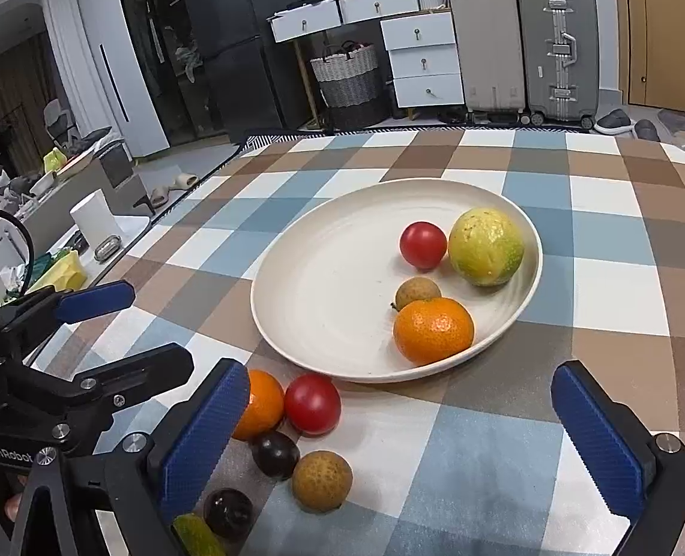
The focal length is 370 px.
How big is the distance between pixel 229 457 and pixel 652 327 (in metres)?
0.260

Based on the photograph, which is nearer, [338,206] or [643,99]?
[338,206]

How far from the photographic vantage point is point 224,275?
33.3cm

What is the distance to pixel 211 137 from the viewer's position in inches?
112.69

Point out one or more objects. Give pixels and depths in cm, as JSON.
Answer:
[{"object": "plate", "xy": [324, 292], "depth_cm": 26.6}, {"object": "brown fruit", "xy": [322, 480], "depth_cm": 14.2}]

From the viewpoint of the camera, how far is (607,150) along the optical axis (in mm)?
316

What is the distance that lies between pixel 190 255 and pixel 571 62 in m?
1.736

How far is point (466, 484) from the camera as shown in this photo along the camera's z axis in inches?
5.57

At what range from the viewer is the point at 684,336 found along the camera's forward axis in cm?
14.4

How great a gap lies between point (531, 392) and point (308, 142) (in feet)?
1.653

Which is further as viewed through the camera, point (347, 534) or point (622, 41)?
point (622, 41)

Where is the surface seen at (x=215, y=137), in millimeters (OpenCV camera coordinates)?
(-1118, -1168, 2843)

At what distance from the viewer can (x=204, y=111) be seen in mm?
2637

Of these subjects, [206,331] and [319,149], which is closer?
[206,331]

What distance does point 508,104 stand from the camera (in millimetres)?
1553

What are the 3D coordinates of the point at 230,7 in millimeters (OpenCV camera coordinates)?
(-777, -1640, 1755)

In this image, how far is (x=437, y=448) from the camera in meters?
0.160

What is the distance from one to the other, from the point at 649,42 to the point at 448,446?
8.461ft
